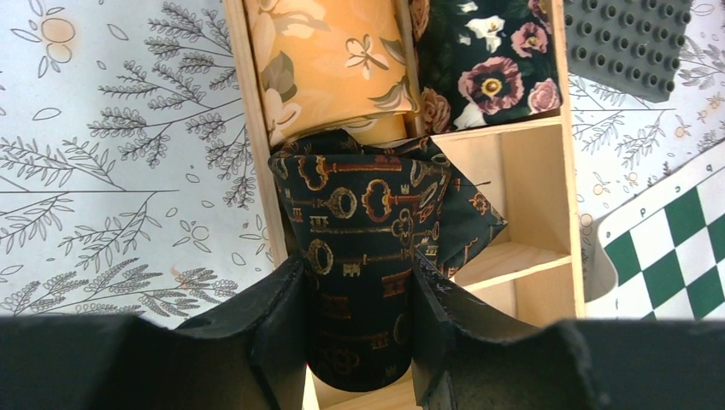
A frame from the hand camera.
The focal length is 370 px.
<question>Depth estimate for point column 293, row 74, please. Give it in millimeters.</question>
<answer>133 millimeters</answer>
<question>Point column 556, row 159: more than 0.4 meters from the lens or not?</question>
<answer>No</answer>
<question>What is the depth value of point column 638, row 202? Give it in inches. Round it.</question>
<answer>11 inches</answer>
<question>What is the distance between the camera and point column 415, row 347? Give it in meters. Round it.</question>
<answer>0.11 meters</answer>
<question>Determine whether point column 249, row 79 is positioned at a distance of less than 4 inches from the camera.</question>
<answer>No</answer>
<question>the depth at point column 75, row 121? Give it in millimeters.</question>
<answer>175 millimeters</answer>
